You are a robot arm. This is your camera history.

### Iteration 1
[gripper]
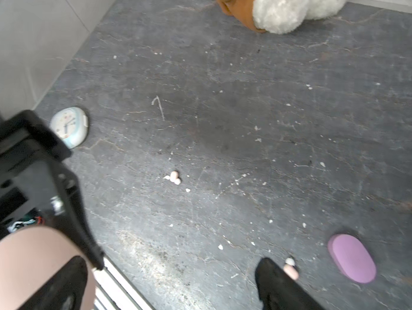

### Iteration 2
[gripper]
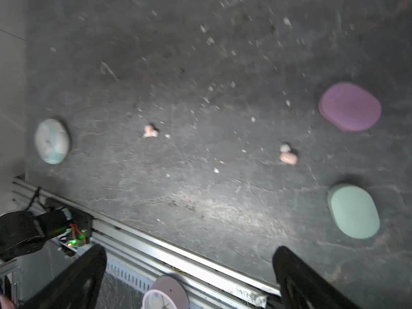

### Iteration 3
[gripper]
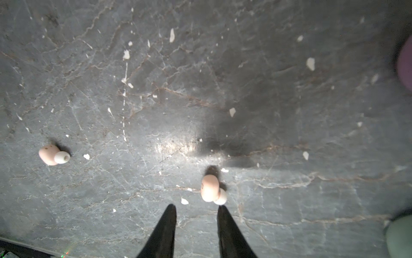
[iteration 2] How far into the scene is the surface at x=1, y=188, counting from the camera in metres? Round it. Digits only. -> 0.52
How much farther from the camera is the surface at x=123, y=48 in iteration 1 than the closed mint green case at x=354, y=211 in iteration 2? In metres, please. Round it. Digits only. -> 0.32
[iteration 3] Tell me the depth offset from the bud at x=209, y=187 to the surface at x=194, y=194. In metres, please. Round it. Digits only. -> 0.02
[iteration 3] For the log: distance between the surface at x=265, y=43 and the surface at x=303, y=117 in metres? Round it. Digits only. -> 0.05
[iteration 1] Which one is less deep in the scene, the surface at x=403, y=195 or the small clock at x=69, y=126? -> surface at x=403, y=195
